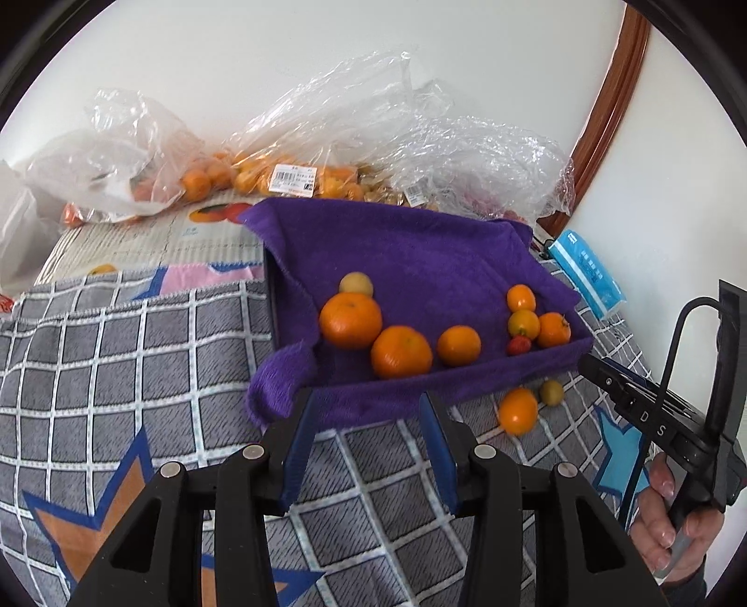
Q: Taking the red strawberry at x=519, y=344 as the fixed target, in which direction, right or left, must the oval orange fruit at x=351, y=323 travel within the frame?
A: right
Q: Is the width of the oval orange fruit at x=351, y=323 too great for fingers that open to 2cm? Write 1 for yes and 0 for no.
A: 1
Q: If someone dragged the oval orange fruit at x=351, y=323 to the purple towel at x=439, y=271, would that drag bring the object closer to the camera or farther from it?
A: farther
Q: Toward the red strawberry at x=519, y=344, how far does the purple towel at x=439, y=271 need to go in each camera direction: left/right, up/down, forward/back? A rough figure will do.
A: right: 6cm; down: 7cm; back: 6cm
